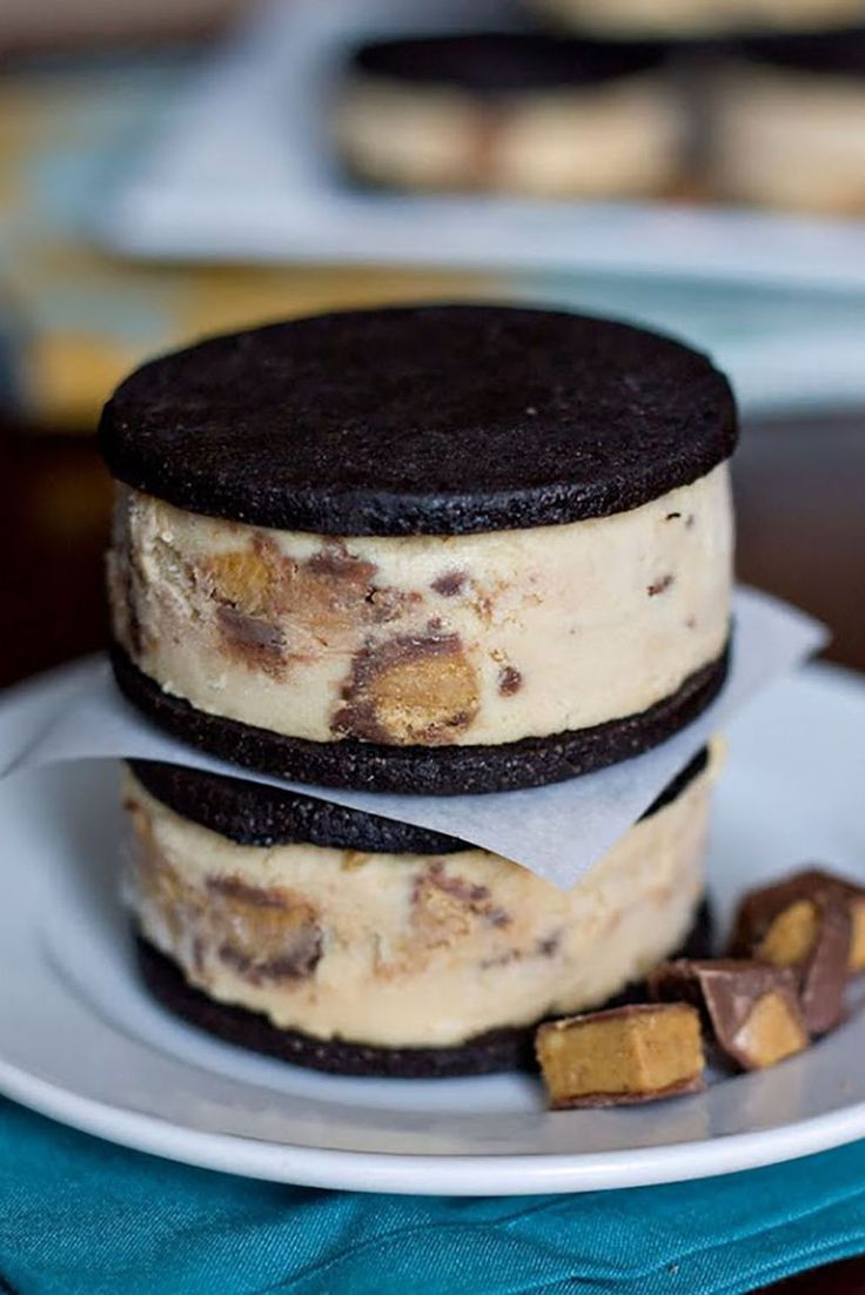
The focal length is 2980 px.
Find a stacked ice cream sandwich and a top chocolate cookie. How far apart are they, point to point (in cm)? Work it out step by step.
Stacked ice cream sandwich: pixel (411, 663), depth ≈ 34.0 cm
Top chocolate cookie: pixel (421, 423), depth ≈ 34.8 cm
Difference across the image ≈ 2.8 cm
Depth difference = 34.8 - 34.0 = 0.8 cm
Total distance = √(difference across the image² + depth difference²) = √(2.8² + 0.8²) = 2.9 cm
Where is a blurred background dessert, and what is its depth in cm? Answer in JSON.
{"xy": [511, 114], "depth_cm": 62.1}
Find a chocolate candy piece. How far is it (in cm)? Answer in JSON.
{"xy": [622, 1055], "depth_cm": 34.4}
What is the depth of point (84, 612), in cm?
51.7
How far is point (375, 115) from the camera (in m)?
0.633
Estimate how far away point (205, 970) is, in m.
0.368
